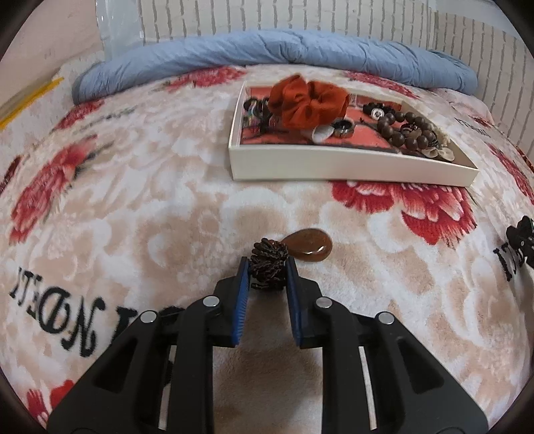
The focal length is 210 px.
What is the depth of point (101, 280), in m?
0.11
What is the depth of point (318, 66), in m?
0.60
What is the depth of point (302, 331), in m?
0.07
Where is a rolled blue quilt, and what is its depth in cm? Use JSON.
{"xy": [267, 50], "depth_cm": 55.8}
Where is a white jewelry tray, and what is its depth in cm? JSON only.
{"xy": [350, 166], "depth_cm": 16.8}
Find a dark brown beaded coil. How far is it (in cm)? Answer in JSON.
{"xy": [269, 258], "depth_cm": 11.6}
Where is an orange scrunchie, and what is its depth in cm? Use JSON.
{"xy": [307, 99], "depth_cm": 18.4}
